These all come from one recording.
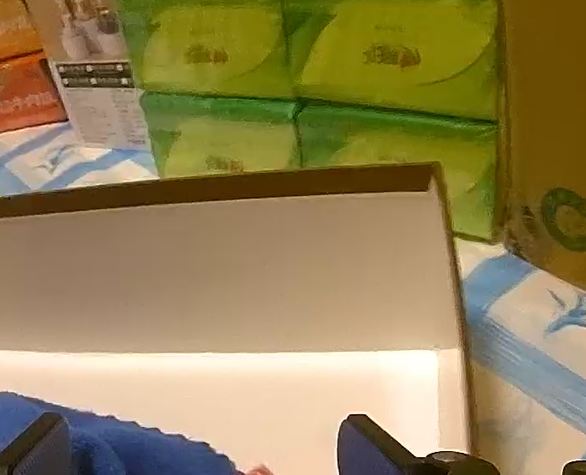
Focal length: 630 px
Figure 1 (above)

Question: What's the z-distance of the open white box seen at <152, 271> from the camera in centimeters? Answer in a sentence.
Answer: In this image, the depth of the open white box seen at <152, 271> is roughly 31.5 centimeters.

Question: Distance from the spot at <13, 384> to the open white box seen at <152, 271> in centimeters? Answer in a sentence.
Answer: The estimated distance from the spot at <13, 384> to the open white box seen at <152, 271> is 12.9 centimeters.

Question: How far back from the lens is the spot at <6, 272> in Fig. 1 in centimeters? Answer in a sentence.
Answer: By my estimate, the spot at <6, 272> in Fig. 1 is 32.8 centimeters from the camera.

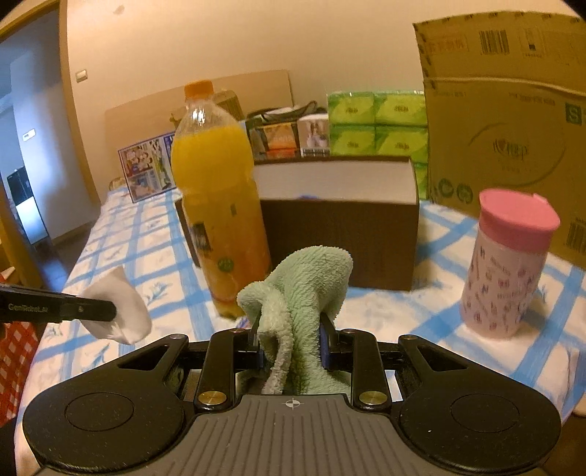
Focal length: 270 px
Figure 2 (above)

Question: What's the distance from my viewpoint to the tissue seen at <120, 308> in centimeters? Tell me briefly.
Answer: The depth of the tissue seen at <120, 308> is 20.7 centimeters.

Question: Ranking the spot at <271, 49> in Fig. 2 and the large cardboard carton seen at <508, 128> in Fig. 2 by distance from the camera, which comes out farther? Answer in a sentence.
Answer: Between the spot at <271, 49> in Fig. 2 and the large cardboard carton seen at <508, 128> in Fig. 2, the one lying at greater depth is the spot at <271, 49> in Fig. 2.

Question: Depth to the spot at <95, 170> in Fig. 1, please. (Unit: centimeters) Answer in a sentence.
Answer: Seen from the camera, the spot at <95, 170> in Fig. 1 lies at a depth of 54.1 centimeters.

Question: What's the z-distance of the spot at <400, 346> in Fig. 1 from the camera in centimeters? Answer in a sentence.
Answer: Relative to the camera, the spot at <400, 346> in Fig. 1 sits at a depth of 33.0 centimeters.

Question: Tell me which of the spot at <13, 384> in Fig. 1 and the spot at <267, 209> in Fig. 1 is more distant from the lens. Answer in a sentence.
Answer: Of the spot at <13, 384> in Fig. 1 and the spot at <267, 209> in Fig. 1, the one farther from the camera is the spot at <13, 384> in Fig. 1.

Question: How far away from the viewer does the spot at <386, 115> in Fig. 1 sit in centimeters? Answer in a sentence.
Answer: Relative to the camera, the spot at <386, 115> in Fig. 1 sits at a depth of 38.2 centimeters.

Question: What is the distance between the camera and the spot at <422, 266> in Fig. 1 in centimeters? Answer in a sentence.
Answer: By my estimate, the spot at <422, 266> in Fig. 1 is 29.3 centimeters from the camera.

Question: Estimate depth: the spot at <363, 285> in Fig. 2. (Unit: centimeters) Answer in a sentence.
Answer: The range from the camera to the spot at <363, 285> in Fig. 2 is 33.5 centimeters.

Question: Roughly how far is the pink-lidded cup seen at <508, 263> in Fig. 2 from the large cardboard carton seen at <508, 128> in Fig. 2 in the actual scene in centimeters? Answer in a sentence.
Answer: Taking depth into account, the pink-lidded cup seen at <508, 263> in Fig. 2 and the large cardboard carton seen at <508, 128> in Fig. 2 are 28.9 centimeters apart.

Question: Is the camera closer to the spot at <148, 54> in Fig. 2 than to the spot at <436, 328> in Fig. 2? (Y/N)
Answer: N

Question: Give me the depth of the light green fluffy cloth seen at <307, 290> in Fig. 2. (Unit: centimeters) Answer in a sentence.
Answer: From where the picture was taken, the light green fluffy cloth seen at <307, 290> in Fig. 2 is about 13.0 centimeters away.

